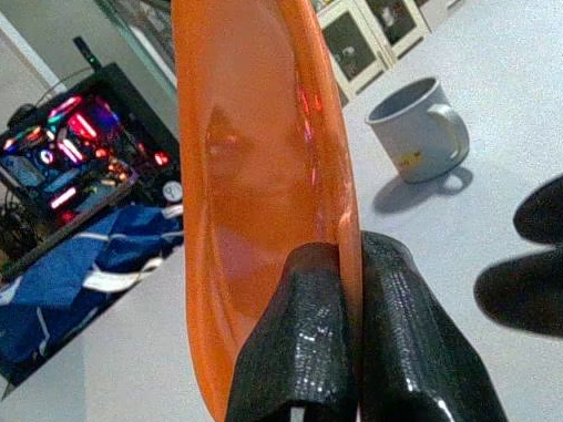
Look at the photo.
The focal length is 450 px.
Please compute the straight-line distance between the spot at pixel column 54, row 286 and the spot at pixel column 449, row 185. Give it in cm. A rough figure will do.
approx 66 centimeters
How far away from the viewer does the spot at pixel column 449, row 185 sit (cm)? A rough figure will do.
41 centimeters from the camera.
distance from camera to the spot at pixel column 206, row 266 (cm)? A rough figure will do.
Its depth is about 20 centimeters.
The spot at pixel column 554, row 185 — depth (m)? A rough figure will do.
Somewhere near 0.15 meters.
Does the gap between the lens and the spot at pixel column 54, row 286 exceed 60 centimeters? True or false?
True
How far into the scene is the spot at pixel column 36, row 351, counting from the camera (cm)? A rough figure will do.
The camera is 78 centimeters from the spot at pixel column 36, row 351.
